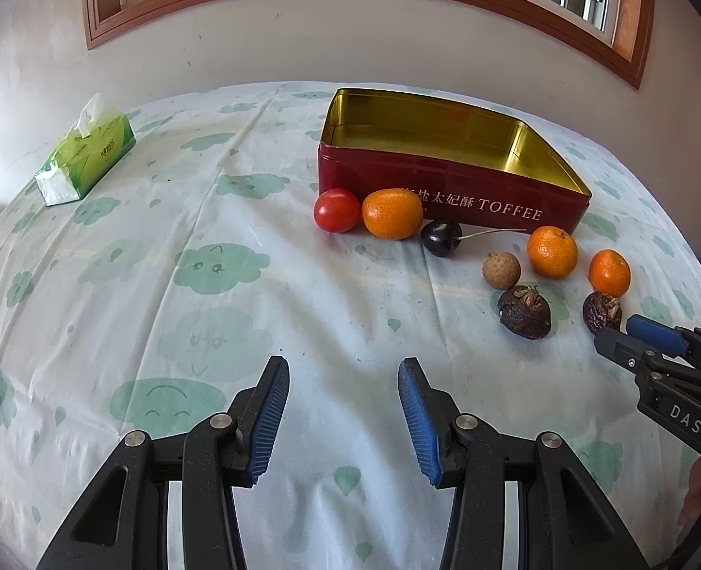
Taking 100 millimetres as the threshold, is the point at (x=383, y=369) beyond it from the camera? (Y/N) Y.
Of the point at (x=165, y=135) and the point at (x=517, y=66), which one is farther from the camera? The point at (x=517, y=66).
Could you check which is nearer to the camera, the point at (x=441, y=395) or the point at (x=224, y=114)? The point at (x=441, y=395).
